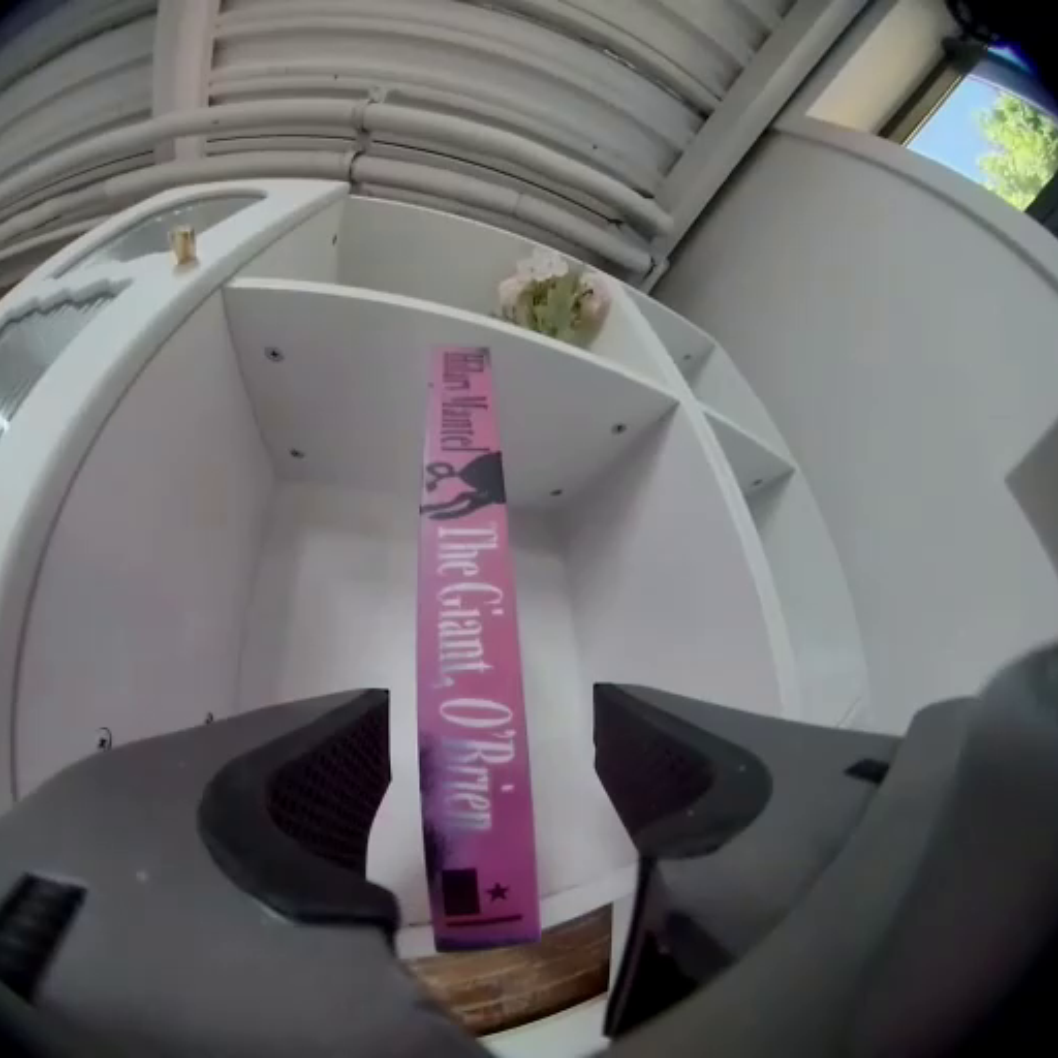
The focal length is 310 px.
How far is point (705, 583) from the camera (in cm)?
23.2
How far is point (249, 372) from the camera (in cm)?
22.0
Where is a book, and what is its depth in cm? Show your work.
Location: (470, 618)
Endpoints: (417, 651), (520, 643)
Size in pixels = √((520 − 417)² + (651 − 643)²) = 103 px
Real size ≈ 2.7 cm
Distance = focal length × real size ÷ size in pixels = 310 × 2.7 ÷ 103 = 8.1 cm
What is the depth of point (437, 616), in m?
0.084
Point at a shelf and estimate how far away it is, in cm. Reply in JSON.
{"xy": [327, 323], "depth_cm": 20.1}
